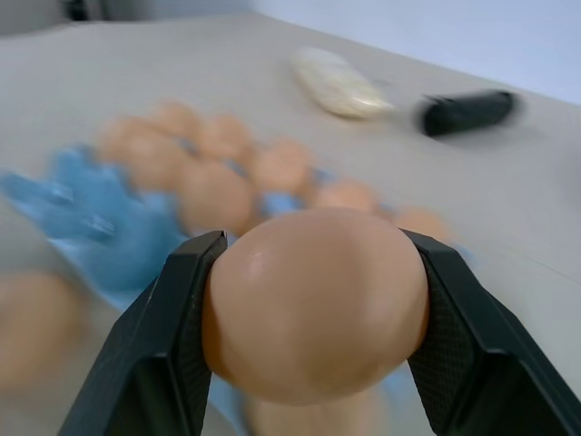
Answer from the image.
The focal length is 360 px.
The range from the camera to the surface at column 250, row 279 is 2.7 inches.
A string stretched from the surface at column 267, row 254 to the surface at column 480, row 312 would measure 1.5 inches.
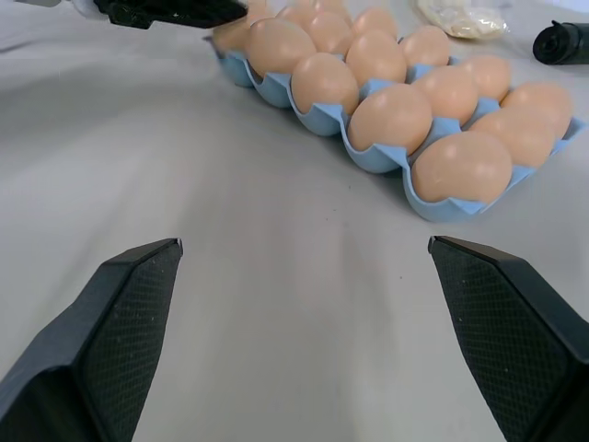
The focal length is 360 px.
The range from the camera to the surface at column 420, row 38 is 11.2 inches.
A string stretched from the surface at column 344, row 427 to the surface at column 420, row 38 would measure 11.1 inches.
